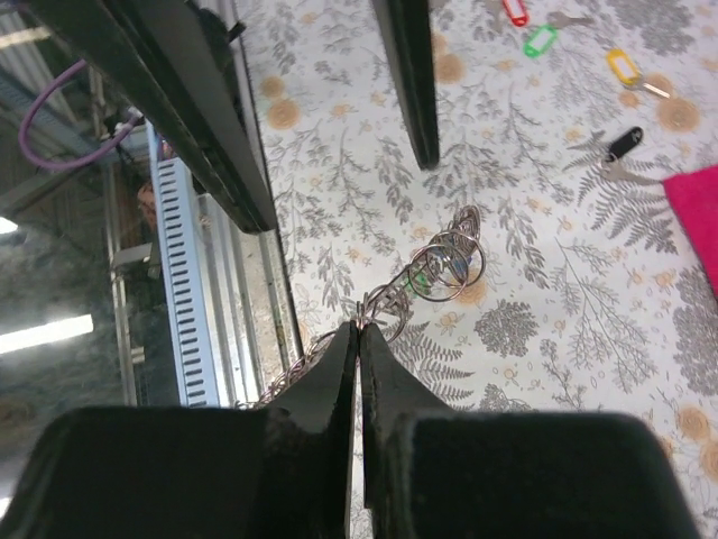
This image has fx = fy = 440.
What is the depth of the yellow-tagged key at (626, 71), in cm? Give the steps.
Physical size ≈ 5.0 cm
Edge pixels: (610, 50), (635, 83)
Apparent size = √((635 - 610)² + (83 - 50)²) = 41 px
Depth = focal length × physical size / apparent size = 440 × 5.0 / 41 = 53.7 cm
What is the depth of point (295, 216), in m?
0.49
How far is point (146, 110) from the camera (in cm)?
9.3
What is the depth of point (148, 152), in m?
0.52
